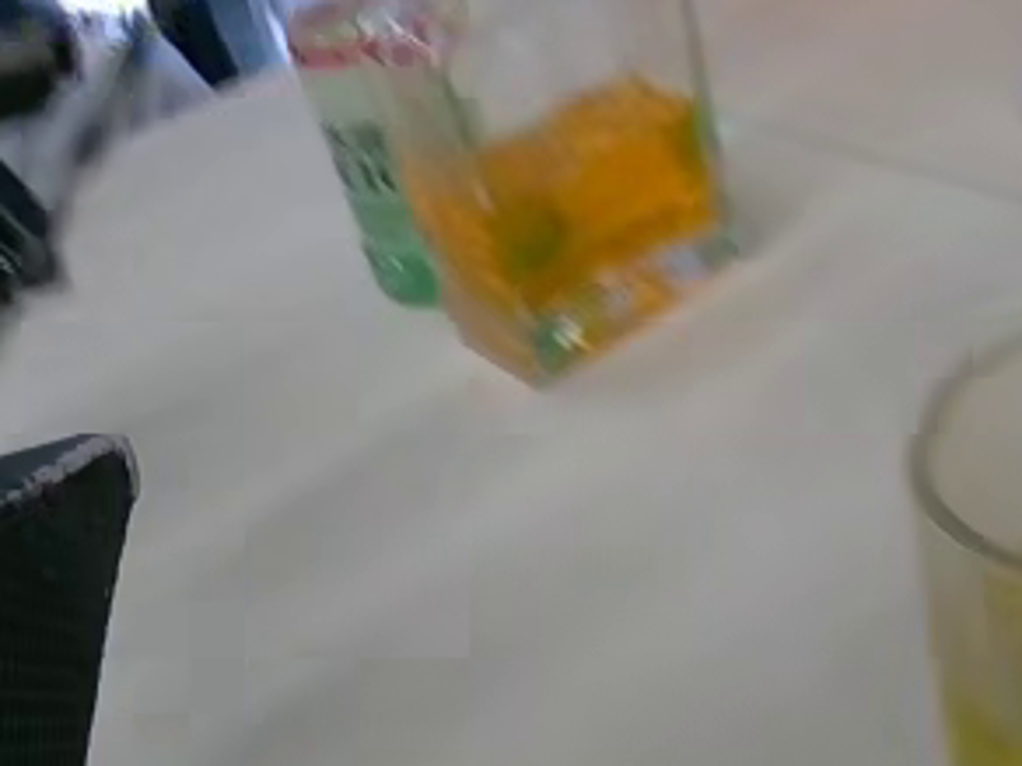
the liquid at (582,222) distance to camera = 42.1 cm
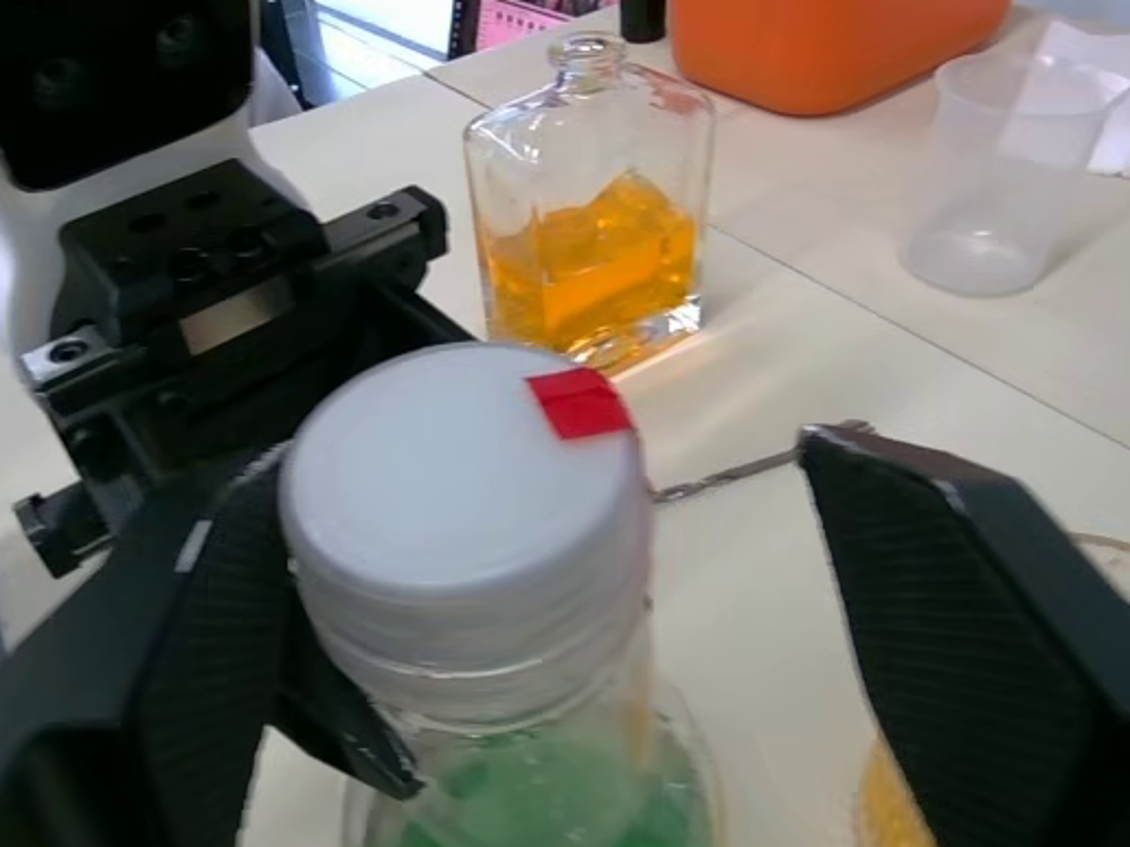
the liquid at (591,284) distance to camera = 36.7 cm
